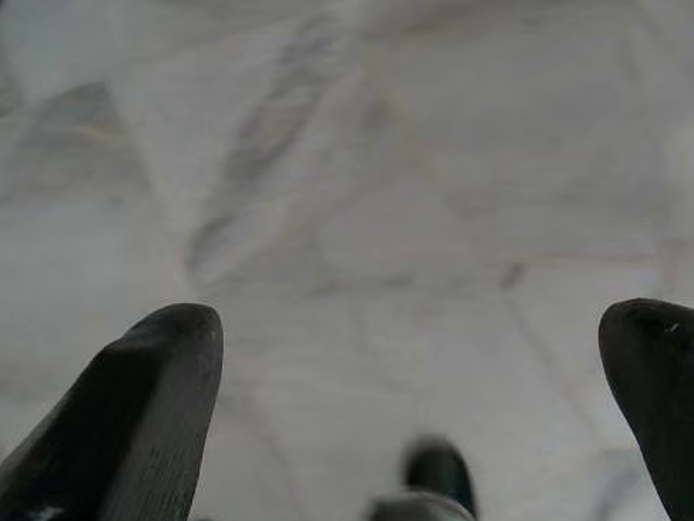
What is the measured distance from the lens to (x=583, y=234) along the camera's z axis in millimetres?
651

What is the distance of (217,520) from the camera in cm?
63.8

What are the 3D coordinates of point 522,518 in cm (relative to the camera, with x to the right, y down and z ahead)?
(17.9, 26.5, 58.2)

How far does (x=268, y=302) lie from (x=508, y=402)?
29.2 cm

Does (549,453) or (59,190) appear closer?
(549,453)

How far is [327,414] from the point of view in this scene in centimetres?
63.7

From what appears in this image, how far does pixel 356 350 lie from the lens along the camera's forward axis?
647 millimetres

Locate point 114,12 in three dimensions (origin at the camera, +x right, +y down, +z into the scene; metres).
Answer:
(-0.349, -0.373, 0.863)

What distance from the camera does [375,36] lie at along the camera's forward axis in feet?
2.687

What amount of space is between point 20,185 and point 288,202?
0.422m

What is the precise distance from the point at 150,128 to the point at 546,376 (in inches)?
24.18

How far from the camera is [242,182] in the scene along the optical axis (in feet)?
2.470

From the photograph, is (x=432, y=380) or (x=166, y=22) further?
(x=166, y=22)

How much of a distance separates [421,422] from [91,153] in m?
0.592

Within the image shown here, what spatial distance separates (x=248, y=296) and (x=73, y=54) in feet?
1.598

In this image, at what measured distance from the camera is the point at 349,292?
66.5cm

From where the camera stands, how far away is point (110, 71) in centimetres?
84.3

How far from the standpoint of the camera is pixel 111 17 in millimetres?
862

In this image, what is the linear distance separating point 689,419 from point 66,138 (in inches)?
35.65

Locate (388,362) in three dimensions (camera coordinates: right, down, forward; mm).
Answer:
(45, 114, 638)
